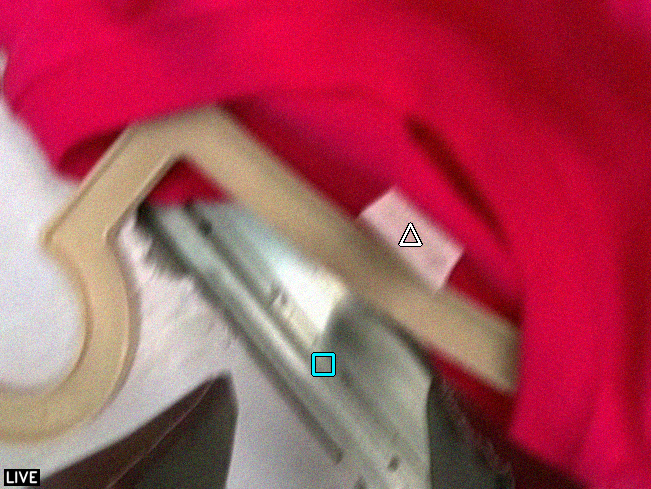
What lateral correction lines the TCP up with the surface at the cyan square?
Left by 0.5 centimeters.
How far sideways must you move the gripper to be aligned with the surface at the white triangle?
Right by 2.0 centimeters.
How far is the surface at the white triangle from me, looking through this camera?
18.1 centimeters.
